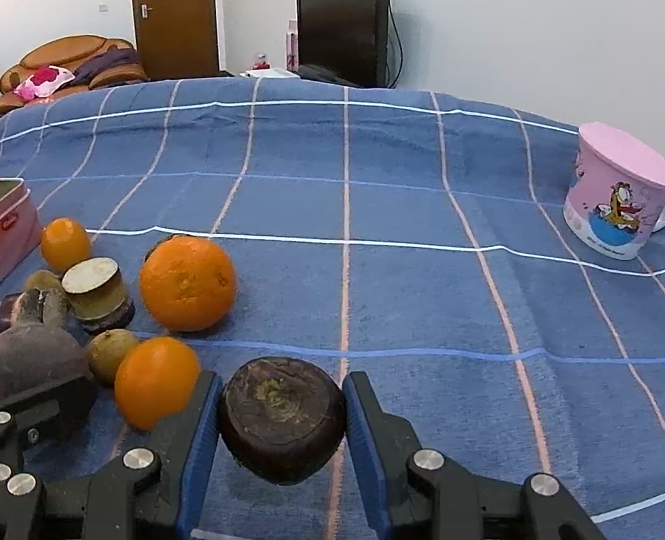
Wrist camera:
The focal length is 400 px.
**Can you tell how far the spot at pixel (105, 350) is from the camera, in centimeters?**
That's 14.8 cm.

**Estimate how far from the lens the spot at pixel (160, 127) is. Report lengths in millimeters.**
Close to 354 mm.

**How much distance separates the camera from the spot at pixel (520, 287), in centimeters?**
Roughly 22.9 cm from the viewpoint.

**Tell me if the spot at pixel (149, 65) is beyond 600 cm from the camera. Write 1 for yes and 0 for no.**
0

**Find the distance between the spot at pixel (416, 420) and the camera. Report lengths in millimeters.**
The depth is 157 mm.

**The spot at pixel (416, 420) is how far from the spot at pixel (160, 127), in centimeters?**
Looks like 35.1 cm.

